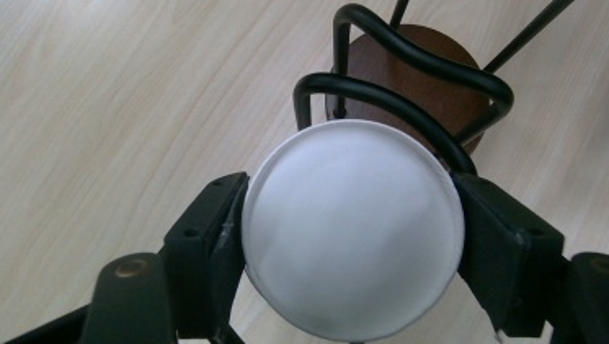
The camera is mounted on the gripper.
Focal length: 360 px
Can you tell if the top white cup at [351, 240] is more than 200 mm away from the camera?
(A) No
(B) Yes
A

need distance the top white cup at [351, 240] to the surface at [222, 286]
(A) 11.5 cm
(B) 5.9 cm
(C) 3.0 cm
C

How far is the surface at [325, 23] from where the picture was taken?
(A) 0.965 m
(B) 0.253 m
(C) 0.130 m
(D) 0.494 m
B

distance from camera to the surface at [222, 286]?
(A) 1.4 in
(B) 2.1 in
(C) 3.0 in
C

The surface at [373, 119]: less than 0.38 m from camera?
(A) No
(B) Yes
B

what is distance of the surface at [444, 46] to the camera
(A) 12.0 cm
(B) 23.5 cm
B

